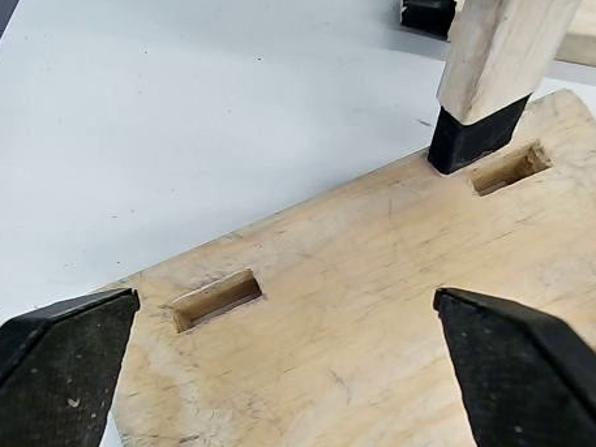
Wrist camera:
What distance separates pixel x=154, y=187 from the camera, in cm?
19.9

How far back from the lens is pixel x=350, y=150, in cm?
20.8

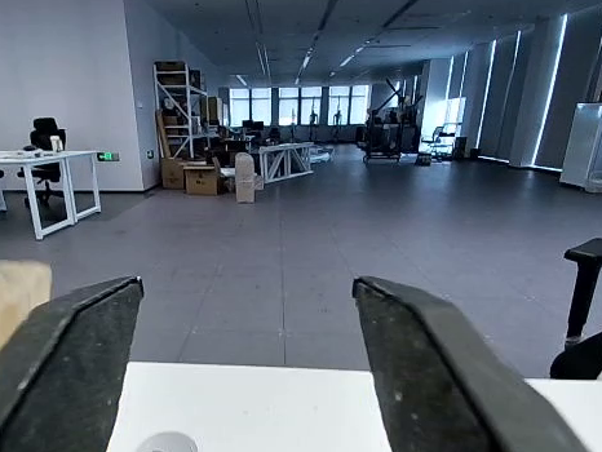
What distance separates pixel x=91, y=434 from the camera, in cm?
6.6

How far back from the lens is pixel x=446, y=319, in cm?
7.0

